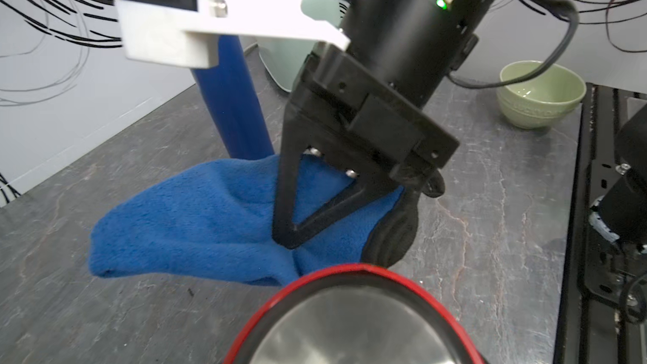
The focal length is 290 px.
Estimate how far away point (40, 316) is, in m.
0.31
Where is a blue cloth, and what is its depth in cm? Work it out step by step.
Position in the image: (192, 227)
Endpoints: (241, 282), (247, 160)
Apparent size = √((247 - 241)² + (282 - 160)²) = 122 px
True size ≈ 6.2 cm
Depth = focal length · true size / apparent size = 290 · 6.2 / 122 = 14.7 cm
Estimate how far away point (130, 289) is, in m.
0.33
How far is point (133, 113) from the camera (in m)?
0.57
